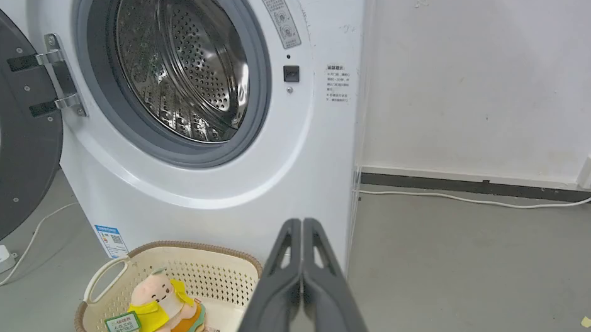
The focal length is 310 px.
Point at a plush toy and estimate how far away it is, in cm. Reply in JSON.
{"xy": [171, 315], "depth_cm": 55.4}
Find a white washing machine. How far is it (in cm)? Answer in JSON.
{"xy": [182, 144], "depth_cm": 58.1}
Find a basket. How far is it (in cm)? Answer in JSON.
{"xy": [218, 271], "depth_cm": 65.1}
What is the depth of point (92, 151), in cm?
59.6
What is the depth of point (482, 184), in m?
0.975
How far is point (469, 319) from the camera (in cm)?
64.0
